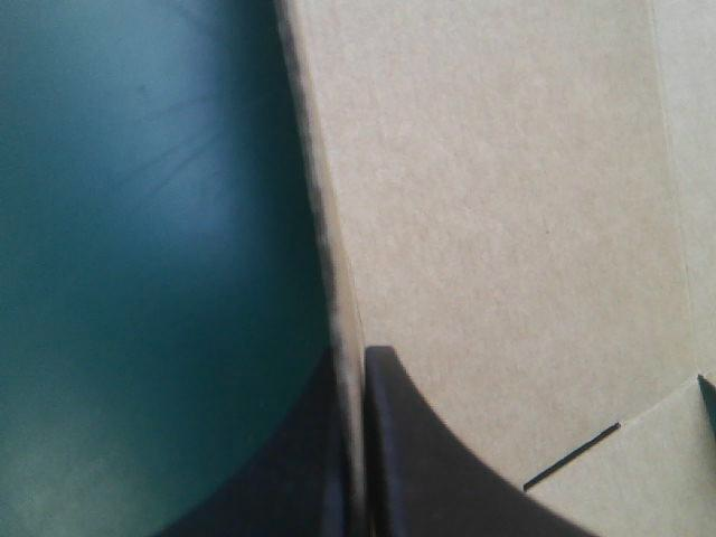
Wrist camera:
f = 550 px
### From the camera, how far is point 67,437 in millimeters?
approximately 213 millimeters

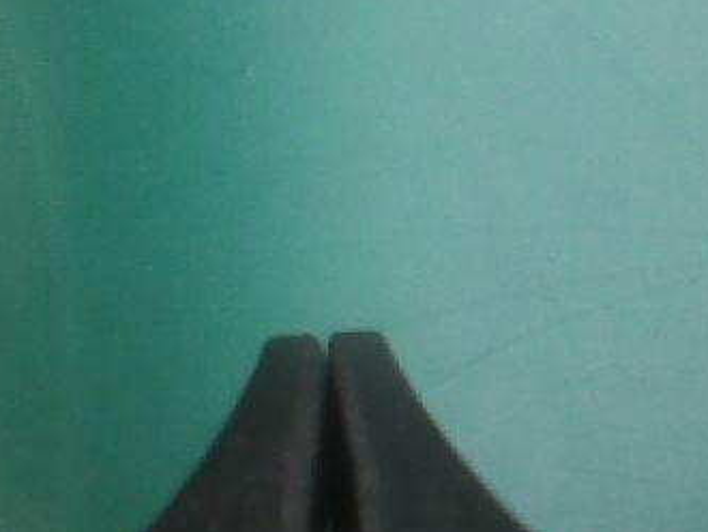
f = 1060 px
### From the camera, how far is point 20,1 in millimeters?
approximately 370 millimeters

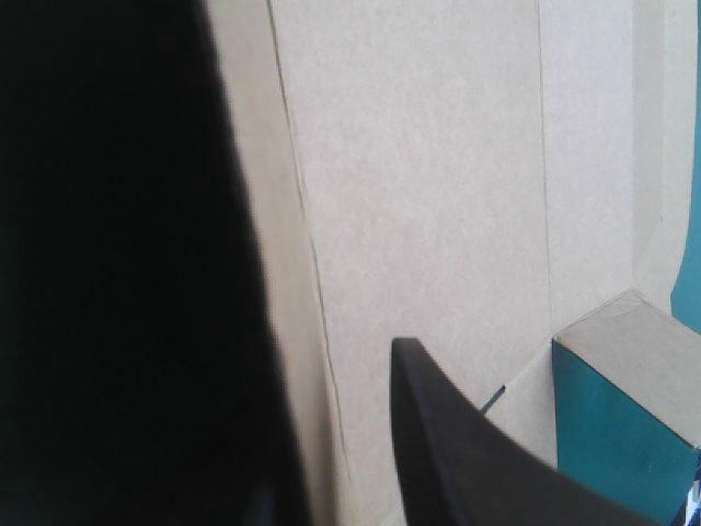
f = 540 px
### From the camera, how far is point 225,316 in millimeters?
approximately 131 millimeters

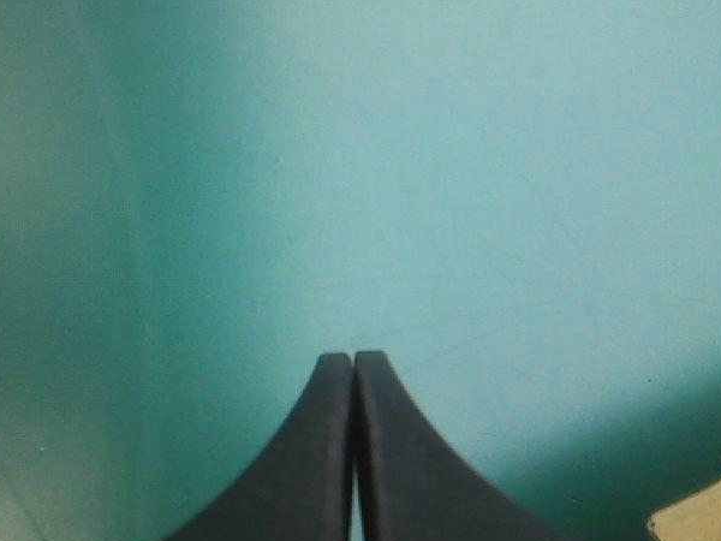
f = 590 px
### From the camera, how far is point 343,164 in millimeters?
approximately 313 millimeters

